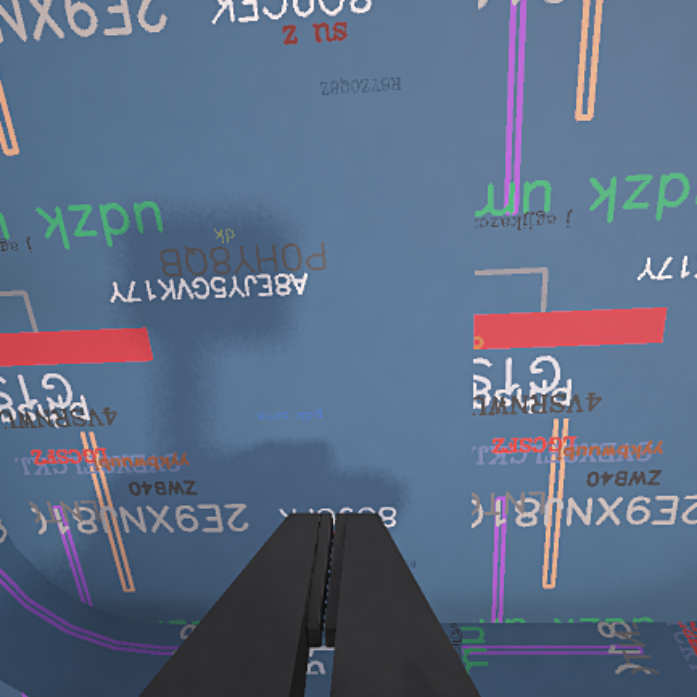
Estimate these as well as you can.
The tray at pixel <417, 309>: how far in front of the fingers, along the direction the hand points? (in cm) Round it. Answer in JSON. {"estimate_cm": 6}
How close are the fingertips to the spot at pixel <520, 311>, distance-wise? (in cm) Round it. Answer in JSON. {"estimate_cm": 8}
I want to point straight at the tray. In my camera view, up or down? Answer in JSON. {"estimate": "up"}
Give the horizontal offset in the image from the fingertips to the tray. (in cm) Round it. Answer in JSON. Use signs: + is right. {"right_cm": 2}
